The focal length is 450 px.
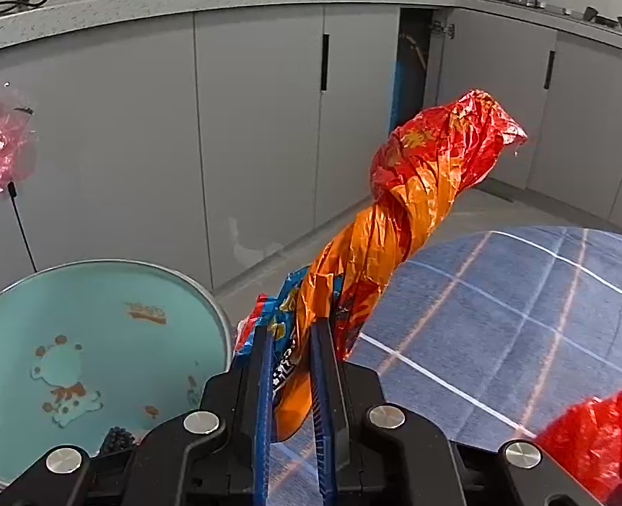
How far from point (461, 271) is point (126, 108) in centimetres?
63.1

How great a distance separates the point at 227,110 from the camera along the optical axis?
898mm

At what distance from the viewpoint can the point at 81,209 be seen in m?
0.72

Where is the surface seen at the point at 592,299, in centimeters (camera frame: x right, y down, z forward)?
(23.5, 4.3, 31.7)

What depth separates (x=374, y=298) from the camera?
12.9 cm

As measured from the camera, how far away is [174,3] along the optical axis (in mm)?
656

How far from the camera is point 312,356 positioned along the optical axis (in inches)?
4.26

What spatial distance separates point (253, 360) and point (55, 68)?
2.205 feet

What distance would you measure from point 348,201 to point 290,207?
312 millimetres

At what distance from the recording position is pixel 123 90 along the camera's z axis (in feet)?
2.24

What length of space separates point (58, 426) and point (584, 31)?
1.80m

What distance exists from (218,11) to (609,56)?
1371 millimetres

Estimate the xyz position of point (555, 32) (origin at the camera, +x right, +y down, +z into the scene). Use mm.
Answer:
(922, -790, 1317)

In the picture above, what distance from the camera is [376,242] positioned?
123 millimetres

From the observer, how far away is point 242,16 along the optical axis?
81.0 centimetres

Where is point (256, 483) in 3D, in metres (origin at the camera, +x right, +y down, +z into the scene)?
(-0.009, 0.040, 0.070)

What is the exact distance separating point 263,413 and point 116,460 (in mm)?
31

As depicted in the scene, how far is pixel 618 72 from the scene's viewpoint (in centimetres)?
123.3

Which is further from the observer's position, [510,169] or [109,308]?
[510,169]

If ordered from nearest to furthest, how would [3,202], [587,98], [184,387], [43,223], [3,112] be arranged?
1. [3,112]
2. [184,387]
3. [3,202]
4. [43,223]
5. [587,98]

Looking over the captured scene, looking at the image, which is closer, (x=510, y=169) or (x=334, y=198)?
(x=334, y=198)

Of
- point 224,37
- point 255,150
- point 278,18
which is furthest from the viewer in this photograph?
point 255,150

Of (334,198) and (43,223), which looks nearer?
(43,223)
